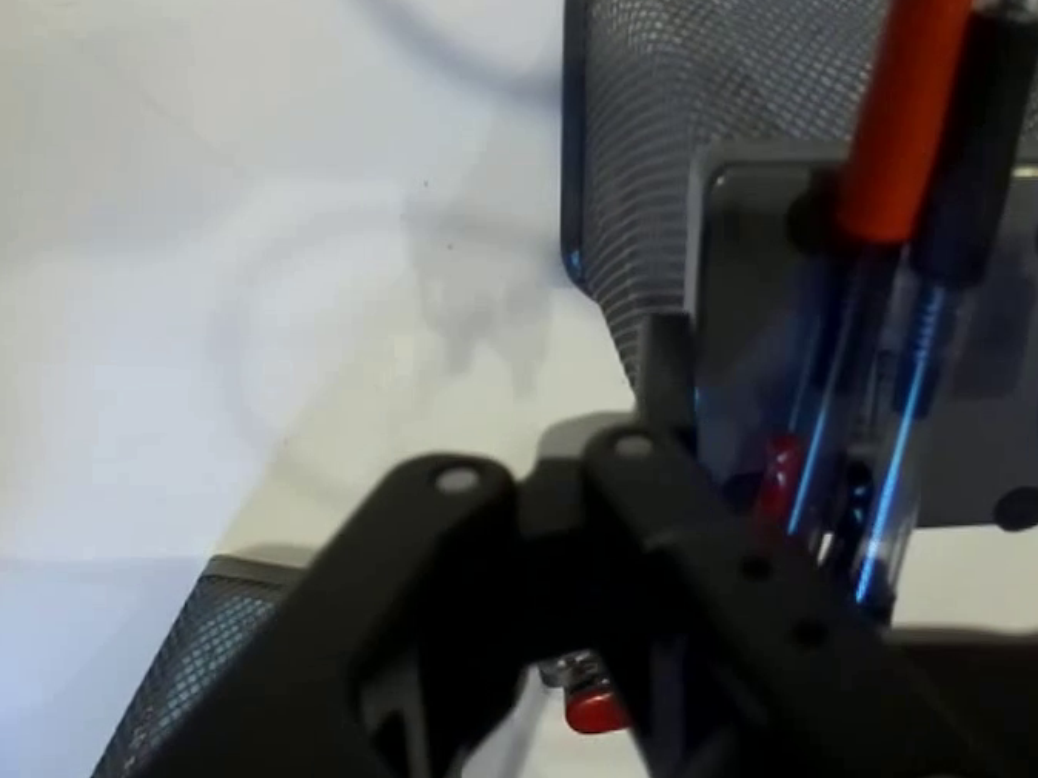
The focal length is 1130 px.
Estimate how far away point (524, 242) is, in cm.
27.9
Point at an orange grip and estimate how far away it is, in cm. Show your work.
Location: (901, 114)
Endpoints: (868, 88), (945, 109)
Size in pixels = √((945 − 868)² + (109 − 88)²) = 80 px
Real size ≈ 1.0 cm
Depth = focal length × real size / size in pixels = 1130 × 1.0 / 80 = 14.1 cm
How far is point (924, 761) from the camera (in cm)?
7.2
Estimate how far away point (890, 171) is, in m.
0.149
